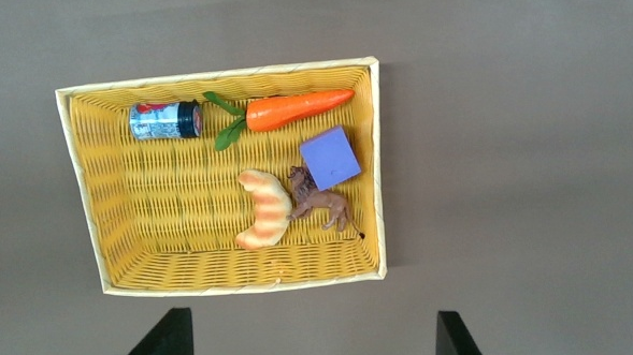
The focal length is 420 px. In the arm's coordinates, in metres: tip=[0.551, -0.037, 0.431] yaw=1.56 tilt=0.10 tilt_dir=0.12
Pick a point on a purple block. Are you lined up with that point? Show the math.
Purple block: at (328, 156)
Where the gripper would land: (330, 154)
Offset right in the image ~ -0.003 m
Offset up in the image ~ -0.002 m
Image right, in the arm's axes = (cos(yaw), sin(yaw)) = (cos(1.56), sin(1.56)) = (0.011, 1.000)
Image up, in the arm's axes = (-sin(yaw), cos(yaw)) = (-1.000, 0.011)
Move = offset right * image right + offset up * image up = -0.003 * (0.011, 1.000) + (-0.002) * (-1.000, 0.011) = (0.002, -0.003) m
New position = tip + move = (0.551, -0.037) + (0.002, -0.003) = (0.553, -0.040) m
Distance to move = sqrt(0.002**2 + (-0.003)**2) = 0.004 m
Lined up (within 0.02 m)? 0.004 < 0.02, so yes
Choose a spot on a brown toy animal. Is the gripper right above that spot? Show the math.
Brown toy animal: at (308, 198)
Where the gripper would land: (330, 154)
Offset right in the image ~ -0.030 m
Offset up in the image ~ -0.065 m
Image right, in the arm's axes = (cos(yaw), sin(yaw)) = (cos(1.56), sin(1.56)) = (0.011, 1.000)
Image up, in the arm's axes = (-sin(yaw), cos(yaw)) = (-1.000, 0.011)
Move = offset right * image right + offset up * image up = -0.030 * (0.011, 1.000) + (-0.065) * (-1.000, 0.011) = (0.065, -0.031) m
New position = tip + move = (0.551, -0.037) + (0.065, -0.031) = (0.616, -0.068) m
Distance to move = sqrt(0.065**2 + (-0.031)**2) = 0.072 m
Lined up (within 0.02 m)? 0.072 >= 0.02, so no
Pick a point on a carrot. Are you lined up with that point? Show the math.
Carrot: at (269, 114)
Where the gripper would land: (330, 154)
Offset right in the image ~ -0.078 m
Offset up in the image ~ 0.049 m
Image right, in the arm's axes = (cos(yaw), sin(yaw)) = (cos(1.56), sin(1.56)) = (0.011, 1.000)
Image up, in the arm's axes = (-sin(yaw), cos(yaw)) = (-1.000, 0.011)
Move = offset right * image right + offset up * image up = -0.078 * (0.011, 1.000) + 0.049 * (-1.000, 0.011) = (-0.050, -0.077) m
New position = tip + move = (0.551, -0.037) + (-0.050, -0.077) = (0.501, -0.114) m
Distance to move = sqrt((-0.050)**2 + (-0.077)**2) = 0.092 m
Lined up (within 0.02 m)? 0.092 >= 0.02, so no
